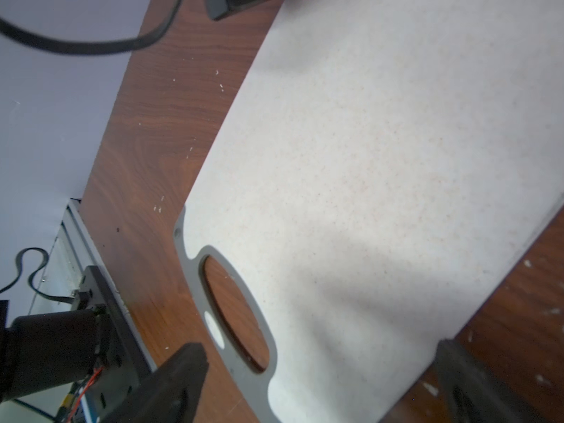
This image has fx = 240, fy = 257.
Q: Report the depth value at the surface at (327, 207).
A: About 130 millimeters.
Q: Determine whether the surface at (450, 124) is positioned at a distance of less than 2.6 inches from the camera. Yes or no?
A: No.
